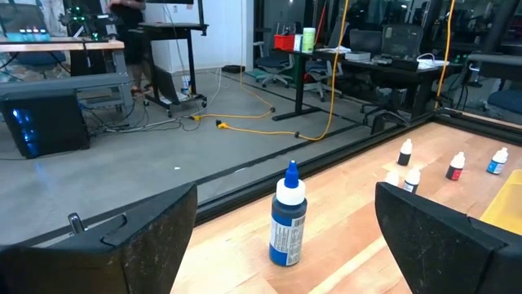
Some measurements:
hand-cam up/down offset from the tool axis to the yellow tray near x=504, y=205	down 11.0 cm
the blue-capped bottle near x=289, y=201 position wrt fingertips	right 1.3 cm, down 7.3 cm, forward 11.7 cm
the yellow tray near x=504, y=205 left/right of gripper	right
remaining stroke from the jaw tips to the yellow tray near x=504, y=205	17.0 cm
